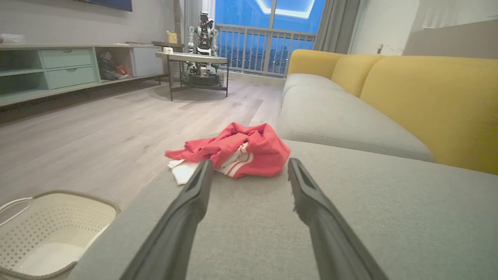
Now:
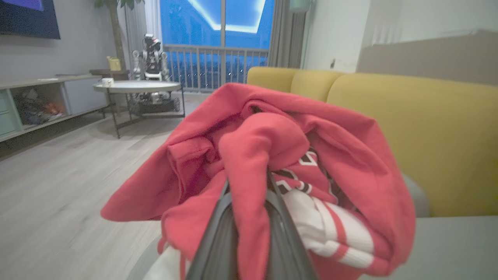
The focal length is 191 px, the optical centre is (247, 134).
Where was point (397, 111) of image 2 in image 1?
[425, 85]
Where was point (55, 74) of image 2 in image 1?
[125, 42]
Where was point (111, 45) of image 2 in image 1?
[171, 21]
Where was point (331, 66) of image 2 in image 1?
[378, 51]
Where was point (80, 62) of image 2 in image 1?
[146, 34]
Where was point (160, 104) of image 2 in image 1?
[206, 78]
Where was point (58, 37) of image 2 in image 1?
[130, 9]
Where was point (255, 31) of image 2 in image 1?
[306, 16]
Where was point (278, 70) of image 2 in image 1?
[323, 54]
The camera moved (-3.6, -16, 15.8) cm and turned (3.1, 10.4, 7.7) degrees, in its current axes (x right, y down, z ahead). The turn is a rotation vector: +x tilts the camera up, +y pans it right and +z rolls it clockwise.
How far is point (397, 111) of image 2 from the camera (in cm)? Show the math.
Match in image 1: (425, 85)
Lens distortion: too large to triangulate
Depth by eye ≈ 76.4 cm
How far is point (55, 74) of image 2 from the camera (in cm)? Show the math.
Match in image 1: (125, 42)
Lens distortion: too large to triangulate
Depth by eye ≈ 176.8 cm
